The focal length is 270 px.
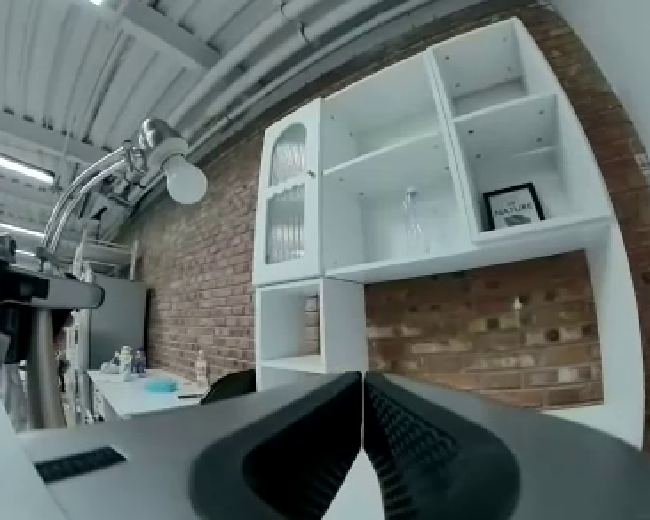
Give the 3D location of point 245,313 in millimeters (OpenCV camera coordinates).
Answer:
(-415, 278, 1398)

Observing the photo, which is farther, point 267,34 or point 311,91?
point 311,91

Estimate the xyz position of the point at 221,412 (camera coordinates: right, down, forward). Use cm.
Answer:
(-3.3, 4.6, 7.6)

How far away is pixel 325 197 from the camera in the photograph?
2.641ft

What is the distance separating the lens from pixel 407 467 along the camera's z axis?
76 millimetres

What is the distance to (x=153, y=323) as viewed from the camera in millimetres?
2193

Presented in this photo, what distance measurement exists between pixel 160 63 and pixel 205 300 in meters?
1.73

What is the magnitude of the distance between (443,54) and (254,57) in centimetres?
131.4

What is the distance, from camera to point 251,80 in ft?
4.57

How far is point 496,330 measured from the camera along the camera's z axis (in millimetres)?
685

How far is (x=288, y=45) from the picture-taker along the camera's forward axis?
1.17 metres

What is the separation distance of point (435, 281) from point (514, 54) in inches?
30.55

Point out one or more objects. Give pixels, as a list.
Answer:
- lamp (132, 165)

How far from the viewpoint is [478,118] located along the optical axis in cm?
51.7

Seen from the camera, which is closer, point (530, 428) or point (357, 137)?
point (530, 428)

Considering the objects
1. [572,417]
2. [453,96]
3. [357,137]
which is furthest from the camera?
[357,137]

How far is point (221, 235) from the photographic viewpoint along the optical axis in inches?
66.76

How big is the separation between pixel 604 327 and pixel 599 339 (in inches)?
5.03
